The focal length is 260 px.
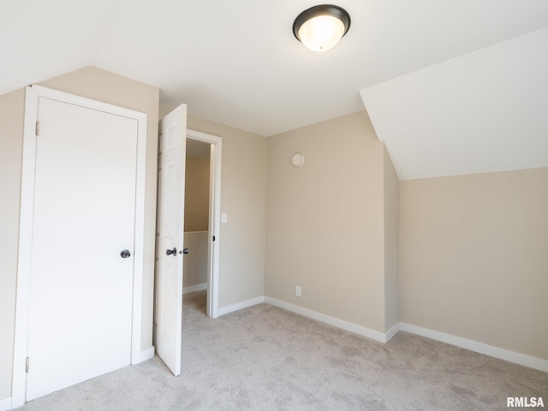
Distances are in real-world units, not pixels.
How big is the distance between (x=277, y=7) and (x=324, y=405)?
2.43 meters

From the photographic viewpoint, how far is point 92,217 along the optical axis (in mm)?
1995

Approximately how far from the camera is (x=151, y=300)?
7.52ft

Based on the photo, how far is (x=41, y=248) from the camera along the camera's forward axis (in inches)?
70.7

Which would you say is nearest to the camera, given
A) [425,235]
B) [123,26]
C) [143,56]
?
[123,26]

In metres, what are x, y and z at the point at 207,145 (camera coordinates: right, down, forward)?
(-1.12, -1.00, 4.45)

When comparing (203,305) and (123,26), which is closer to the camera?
(123,26)

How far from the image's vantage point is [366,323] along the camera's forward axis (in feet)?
9.07

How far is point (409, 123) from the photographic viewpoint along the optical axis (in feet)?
7.94

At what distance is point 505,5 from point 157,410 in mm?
3083

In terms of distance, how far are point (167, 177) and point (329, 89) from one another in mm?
1638

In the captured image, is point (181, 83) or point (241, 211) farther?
point (241, 211)

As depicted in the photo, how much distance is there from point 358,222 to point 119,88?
2.54 m

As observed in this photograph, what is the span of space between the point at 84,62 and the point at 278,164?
234 cm

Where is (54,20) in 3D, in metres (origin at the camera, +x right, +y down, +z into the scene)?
(-1.06, -0.89, 1.27)

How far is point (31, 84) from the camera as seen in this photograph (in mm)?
1746

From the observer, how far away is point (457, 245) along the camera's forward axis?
2.61 metres

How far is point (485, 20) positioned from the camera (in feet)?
5.00

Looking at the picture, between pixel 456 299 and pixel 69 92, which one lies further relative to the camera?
pixel 456 299

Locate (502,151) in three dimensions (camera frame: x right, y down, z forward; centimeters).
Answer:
(195, -46, 227)

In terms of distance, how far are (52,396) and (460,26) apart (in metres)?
3.51

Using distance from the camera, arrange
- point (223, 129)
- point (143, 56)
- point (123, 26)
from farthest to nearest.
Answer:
point (223, 129)
point (143, 56)
point (123, 26)

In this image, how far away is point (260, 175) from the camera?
3803mm
